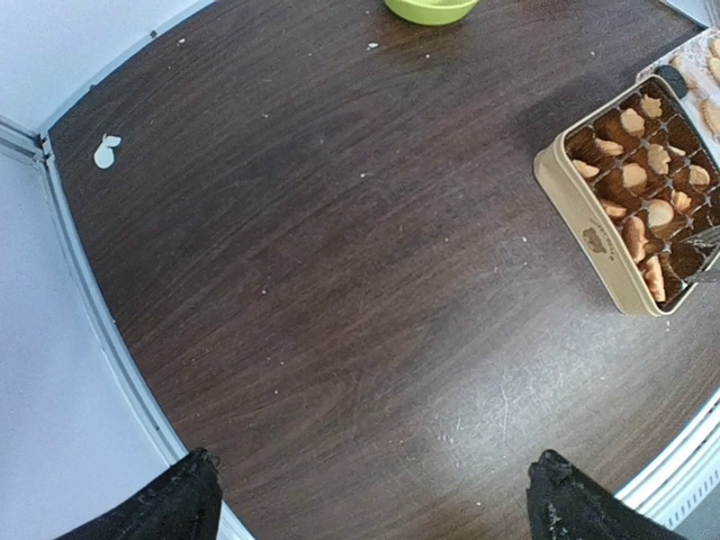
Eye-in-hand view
The green bowl seen at (416, 14) — how much sideways and how much up or down to line up?
A: left: 2 inches and down: 8 inches B: right: 2 inches and down: 8 inches C: right: 2 inches and up: 8 inches D: left: 2 inches and up: 8 inches

C

Distance of the small pale scrap seen at (104, 156) from the gripper fingertips?
A: 33 inches B: 11 inches C: 16 inches D: 23 inches

C

what is distance of the green bowl seen at (416, 14) to the camera
A: 12 inches B: 28 inches C: 43 inches D: 18 inches

A

